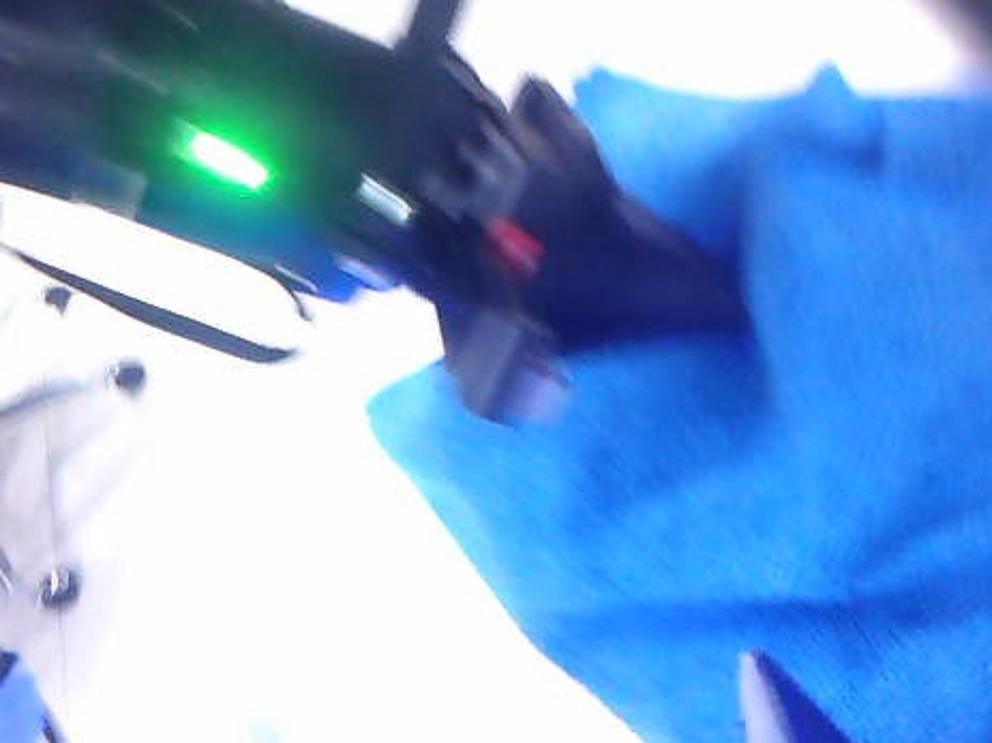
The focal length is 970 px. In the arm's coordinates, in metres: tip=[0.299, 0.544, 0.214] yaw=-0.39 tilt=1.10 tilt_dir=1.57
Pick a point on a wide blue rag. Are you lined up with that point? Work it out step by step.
Wide blue rag: pixel (879, 489)
Going straight down, the gripper lands at: (849, 704)
Gap right in the picture ≈ 0.015 m
Gap up in the picture ≈ 0.039 m
Picture right, in the arm's axes = (cos(yaw), sin(yaw)) = (cos(-0.39), sin(-0.39)) = (0.925, -0.380)
Picture up, in the arm's axes = (-sin(yaw), cos(yaw)) = (0.380, 0.925)
Move = gap right × picture right + gap up × picture up = 0.015 × (0.925, -0.380) + 0.039 × (0.380, 0.925) = (0.029, 0.030) m
Target = tip + move = (0.299, 0.544) + (0.029, 0.030) = (0.328, 0.574) m
Distance to move = √(0.029² + 0.030²) = 0.042 m
Lined up (within 0.02 m)? 0.042 ≥ 0.02, so no
